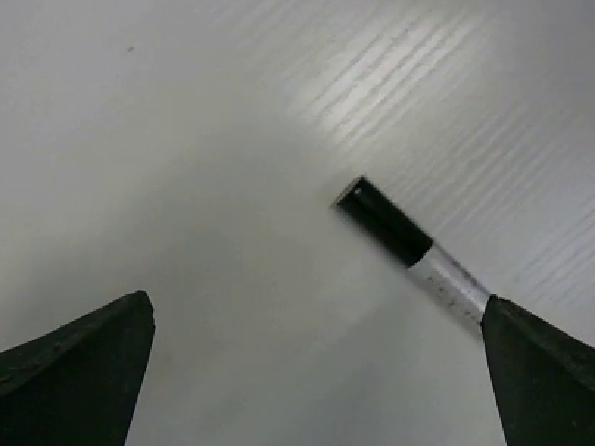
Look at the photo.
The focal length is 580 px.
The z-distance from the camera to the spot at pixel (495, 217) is 0.206 m.
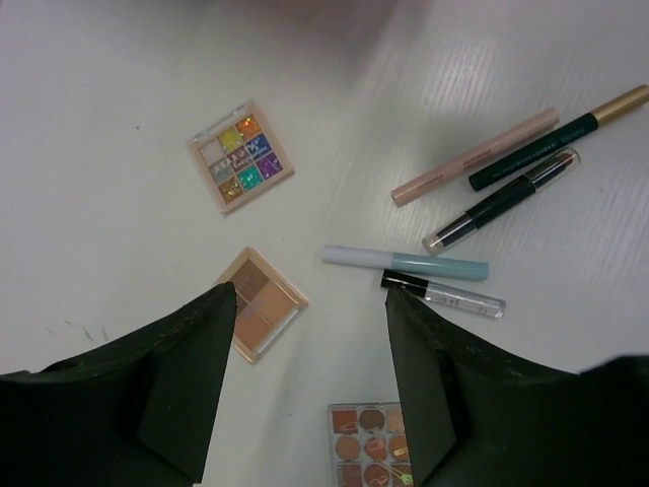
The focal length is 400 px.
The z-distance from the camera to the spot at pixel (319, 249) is 0.318 m.
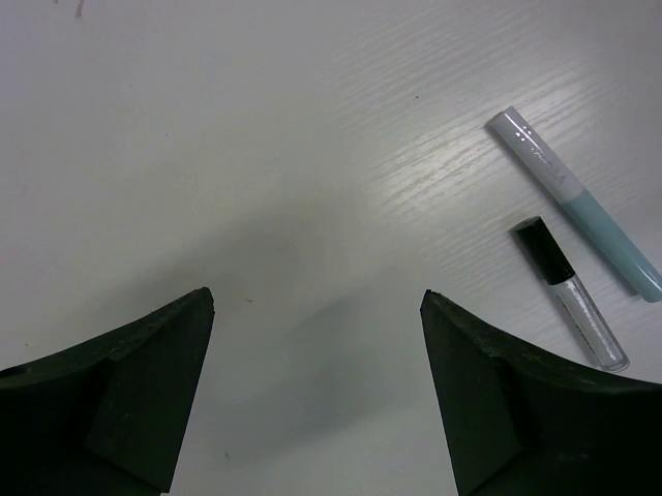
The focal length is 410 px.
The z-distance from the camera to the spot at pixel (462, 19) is 0.204 m.
